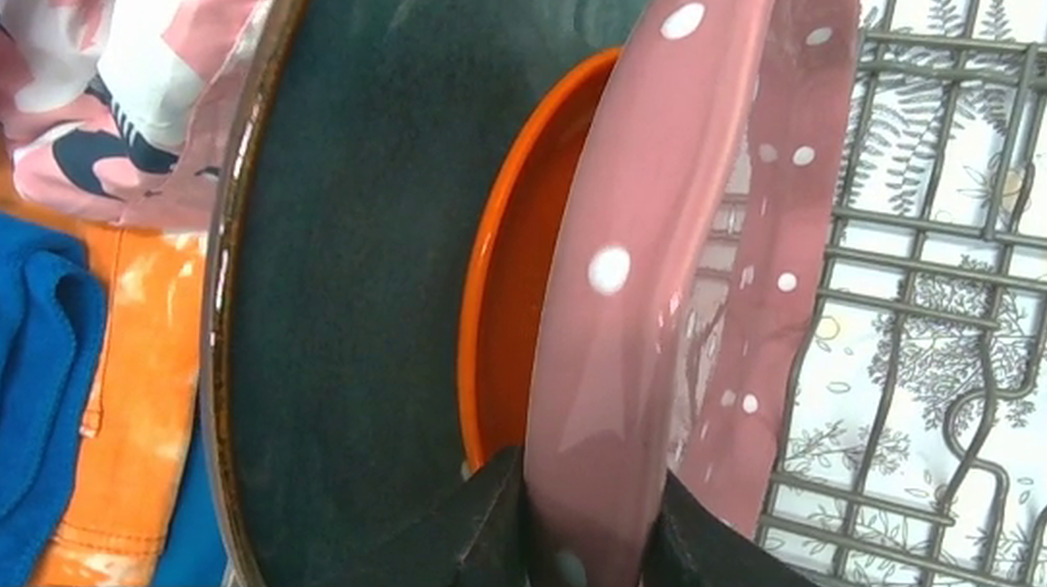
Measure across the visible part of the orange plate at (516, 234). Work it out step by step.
Real span ≈ 9.1 cm
Edge pixels: (469, 462), (562, 80)
Span in pixels = √((562 − 469)² + (462 − 80)²) = 393 px
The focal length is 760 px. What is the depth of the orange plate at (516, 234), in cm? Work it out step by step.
Distance = focal length × real span / span in pixels = 760 × 9.1 / 393 = 17.6 cm
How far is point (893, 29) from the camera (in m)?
0.285
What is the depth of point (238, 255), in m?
0.101
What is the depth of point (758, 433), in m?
0.257
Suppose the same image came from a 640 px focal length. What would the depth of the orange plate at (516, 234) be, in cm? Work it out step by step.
Distance = focal length × real span / span in pixels = 640 × 9.1 / 393 = 14.8 cm
